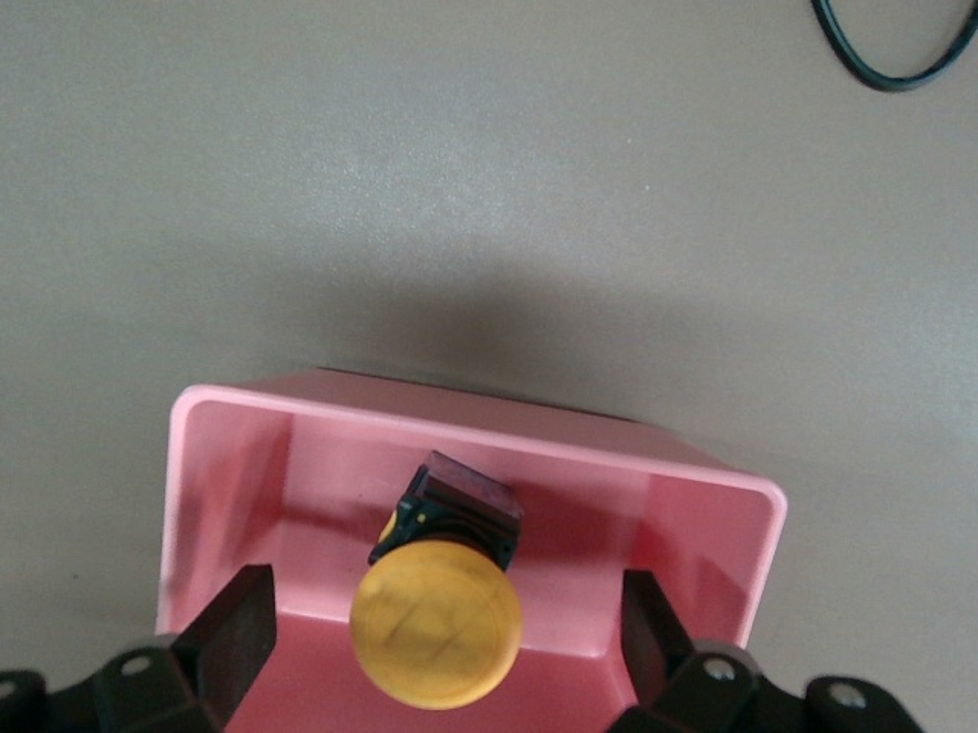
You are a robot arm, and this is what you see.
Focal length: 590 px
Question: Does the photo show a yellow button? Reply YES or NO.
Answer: YES

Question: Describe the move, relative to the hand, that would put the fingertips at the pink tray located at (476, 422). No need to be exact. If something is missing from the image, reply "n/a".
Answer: 6 millimetres to the right, then 48 millimetres up, then 9 millimetres back

